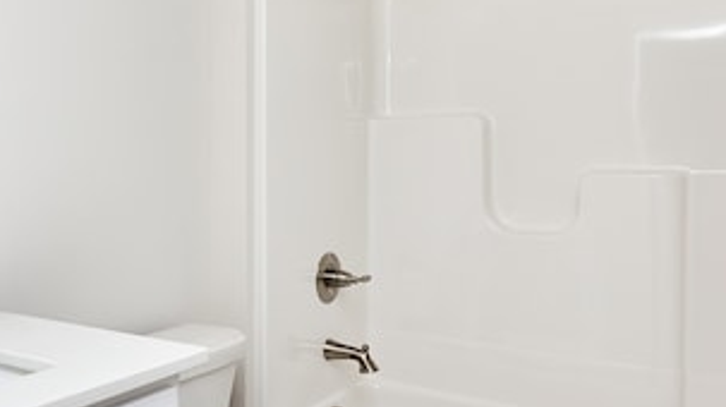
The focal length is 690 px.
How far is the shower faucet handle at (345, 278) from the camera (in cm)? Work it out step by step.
Endpoints: (322, 254), (367, 283)
Physical size ~ 16.6 cm
Apparent size = sqrt((367 - 322)**2 + (283 - 254)**2) = 54 px
Depth = focal length * physical size / apparent size = 690 * 16.6 / 54 = 212.1 cm
